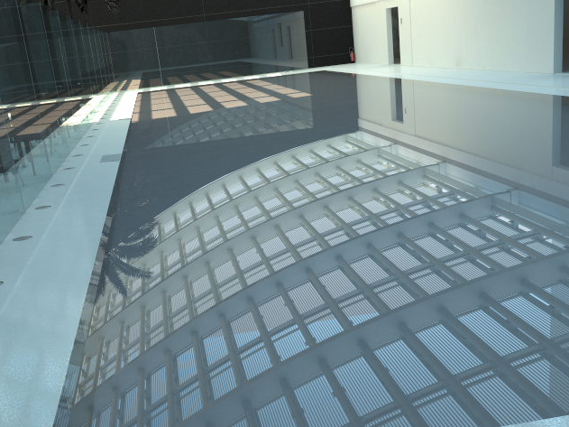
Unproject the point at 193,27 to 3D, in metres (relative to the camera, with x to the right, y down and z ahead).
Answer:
(-4.25, -8.51, 38.14)

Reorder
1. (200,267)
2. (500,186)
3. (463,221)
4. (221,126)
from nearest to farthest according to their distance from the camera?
(200,267) → (463,221) → (500,186) → (221,126)

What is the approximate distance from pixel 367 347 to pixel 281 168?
673 centimetres

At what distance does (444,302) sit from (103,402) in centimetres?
222

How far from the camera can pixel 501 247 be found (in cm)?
604

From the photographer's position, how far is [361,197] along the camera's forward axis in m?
8.47

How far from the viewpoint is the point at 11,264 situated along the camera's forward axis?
6.94m

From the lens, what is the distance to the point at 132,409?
3.87m

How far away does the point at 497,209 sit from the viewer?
727 centimetres

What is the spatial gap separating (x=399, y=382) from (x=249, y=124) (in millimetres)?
13753

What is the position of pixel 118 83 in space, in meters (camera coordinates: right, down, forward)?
(-7.80, -6.00, 38.06)

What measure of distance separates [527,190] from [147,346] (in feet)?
15.4

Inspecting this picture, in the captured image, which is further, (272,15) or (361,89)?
(272,15)

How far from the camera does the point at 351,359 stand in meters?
4.21

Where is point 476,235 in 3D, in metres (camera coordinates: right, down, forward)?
(1.57, 0.18, 6.48)

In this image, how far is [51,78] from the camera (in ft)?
46.8

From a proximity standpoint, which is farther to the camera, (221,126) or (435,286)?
(221,126)

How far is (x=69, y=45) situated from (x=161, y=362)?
15509 mm

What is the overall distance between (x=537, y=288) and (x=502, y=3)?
66.3ft

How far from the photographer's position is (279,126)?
16.1m

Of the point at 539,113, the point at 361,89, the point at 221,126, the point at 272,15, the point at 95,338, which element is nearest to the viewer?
the point at 95,338

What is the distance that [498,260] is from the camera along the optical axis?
573 centimetres
